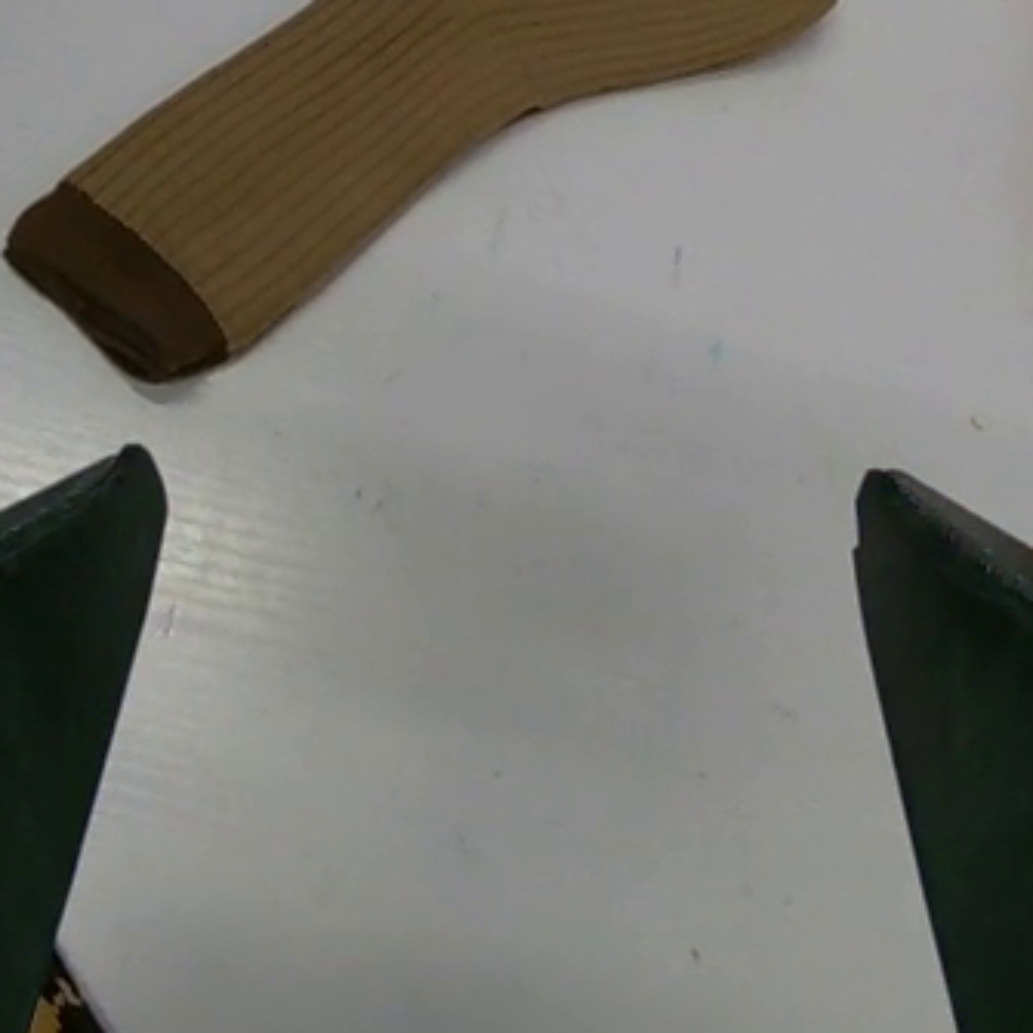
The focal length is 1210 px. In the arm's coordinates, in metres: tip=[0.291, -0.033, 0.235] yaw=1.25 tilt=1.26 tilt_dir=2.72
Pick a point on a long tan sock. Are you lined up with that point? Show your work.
Long tan sock: pixel (238, 192)
Where the gripper would land if lowered straight down: (301, 667)
Offset right in the picture ≈ -0.034 m
Offset up in the picture ≈ 0.143 m
Picture right, in the arm's axes = (cos(yaw), sin(yaw)) = (cos(1.25), sin(1.25)) = (0.315, 0.949)
Picture up, in the arm's axes = (-sin(yaw), cos(yaw)) = (-0.949, 0.315)
Move = offset right × picture right + offset up × picture up = -0.034 × (0.315, 0.949) + 0.143 × (-0.949, 0.315) = (-0.146, 0.013) m
New position = tip + move = (0.291, -0.033) + (-0.146, 0.013) = (0.145, -0.020) m
Distance to move = √((-0.146)² + 0.013²) = 0.147 m
Lined up (within 0.02 m)? 0.147 ≥ 0.02, so no
